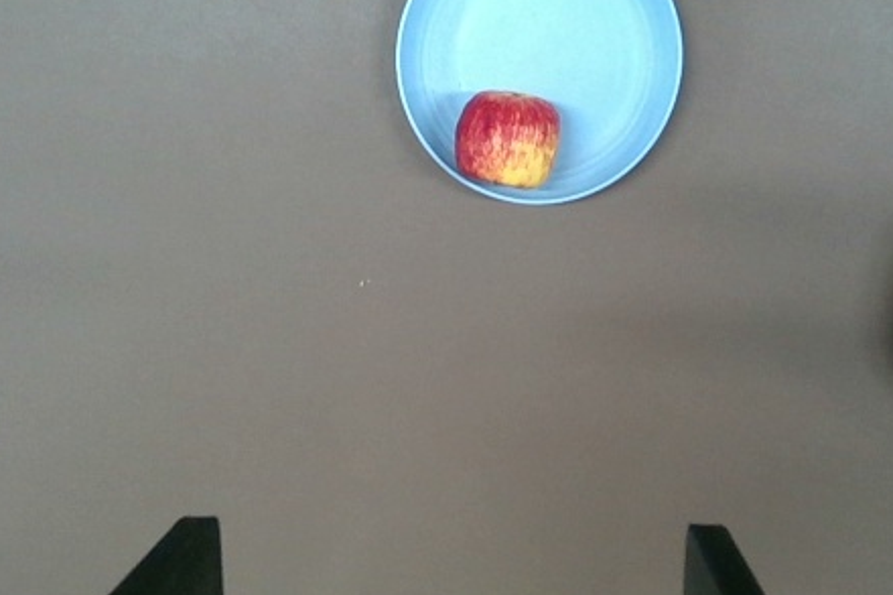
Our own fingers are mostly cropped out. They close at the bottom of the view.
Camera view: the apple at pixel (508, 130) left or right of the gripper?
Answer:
Right
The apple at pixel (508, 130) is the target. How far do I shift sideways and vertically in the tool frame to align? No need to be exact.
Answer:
Right: 0.01 metres and up: 0.12 metres
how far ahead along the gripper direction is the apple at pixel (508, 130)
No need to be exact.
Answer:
0.36 metres
